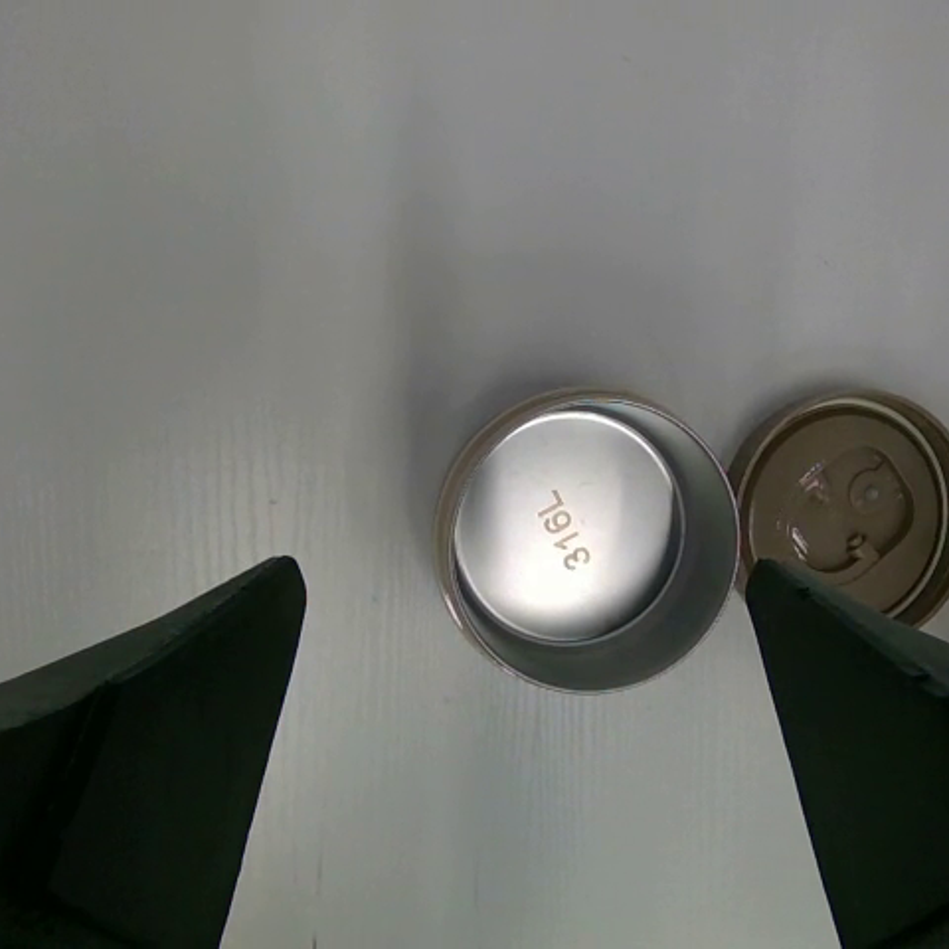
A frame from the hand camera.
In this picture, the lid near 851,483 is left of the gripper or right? Right
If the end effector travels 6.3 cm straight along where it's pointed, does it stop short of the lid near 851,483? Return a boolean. True
